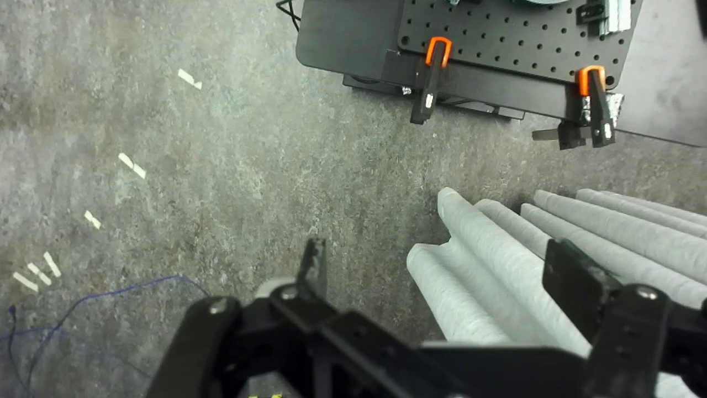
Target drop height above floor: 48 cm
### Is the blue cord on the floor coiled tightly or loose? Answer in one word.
Loose

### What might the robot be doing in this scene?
It isn't clear, but the gripper is hovering over the floor near a dark table and some pale grey fabric.

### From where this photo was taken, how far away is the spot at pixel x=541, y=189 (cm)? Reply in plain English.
The camera's distance to the spot at pixel x=541, y=189 comes out to 145 cm.

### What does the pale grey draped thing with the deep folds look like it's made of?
It looks like fabric.

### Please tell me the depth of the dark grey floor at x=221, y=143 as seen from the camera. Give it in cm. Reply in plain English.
The photo places the dark grey floor at x=221, y=143 at a depth of 150 cm.

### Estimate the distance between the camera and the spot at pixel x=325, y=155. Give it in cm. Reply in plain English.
In this image, the depth of the spot at pixel x=325, y=155 is roughly 148 cm.

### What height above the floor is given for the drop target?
48 cm

